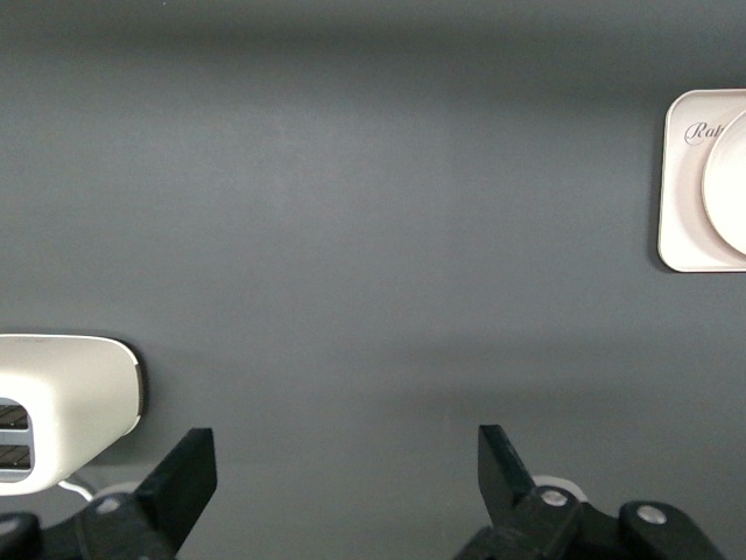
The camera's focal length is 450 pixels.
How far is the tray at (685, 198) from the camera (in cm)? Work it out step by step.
Actual size ≈ 22.3 cm
Opposite edges: (701, 90), (701, 272)
Size in the image = 272 - 90 = 182 px
Depth = focal length * actual size / size in the image = 450 * 22.3 / 182 = 55.1 cm
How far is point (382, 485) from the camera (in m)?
0.616
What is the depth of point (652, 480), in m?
0.610
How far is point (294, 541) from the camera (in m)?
0.627
